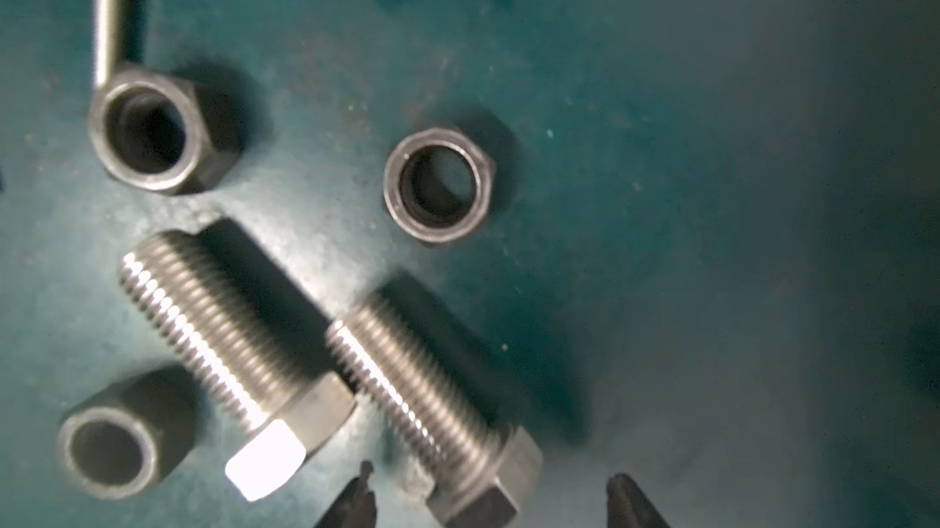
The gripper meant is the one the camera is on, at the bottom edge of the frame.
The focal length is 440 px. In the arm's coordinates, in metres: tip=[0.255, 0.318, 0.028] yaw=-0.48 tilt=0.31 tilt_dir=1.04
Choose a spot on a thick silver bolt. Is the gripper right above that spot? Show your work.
Thick silver bolt: at (483, 464)
Where the gripper would land: (481, 502)
Offset right in the image ≈ 0.001 m
Offset up in the image ≈ 0.012 m
Image right, in the arm's axes = (cos(yaw), sin(yaw)) = (cos(-0.48), sin(-0.48)) = (0.887, -0.462)
Image up, in the arm's axes = (-sin(yaw), cos(yaw)) = (0.462, 0.887)
Move = offset right × image right + offset up × image up = 0.001 × (0.887, -0.462) + 0.012 × (0.462, 0.887) = (0.006, 0.010) m
Goal = tip + move = (0.255, 0.318) + (0.006, 0.010) = (0.261, 0.328) m
Length of the move = √(0.006² + 0.010²) = 0.012 m
Lined up (within 0.02 m)? 0.012 < 0.02, so yes
